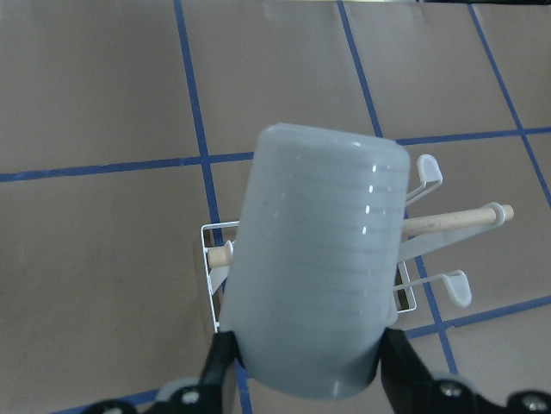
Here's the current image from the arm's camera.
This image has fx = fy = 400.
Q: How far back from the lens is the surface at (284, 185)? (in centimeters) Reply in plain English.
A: Its depth is about 13.1 cm.
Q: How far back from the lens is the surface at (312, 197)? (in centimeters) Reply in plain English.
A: Its depth is about 12.8 cm.
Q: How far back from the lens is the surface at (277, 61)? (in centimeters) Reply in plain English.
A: Its depth is about 54.7 cm.
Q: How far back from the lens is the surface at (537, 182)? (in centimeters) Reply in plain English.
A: Its depth is about 58.1 cm.
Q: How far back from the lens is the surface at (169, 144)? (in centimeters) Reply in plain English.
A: Its depth is about 47.2 cm.
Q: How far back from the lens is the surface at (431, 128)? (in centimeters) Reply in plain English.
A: Its depth is about 56.9 cm.
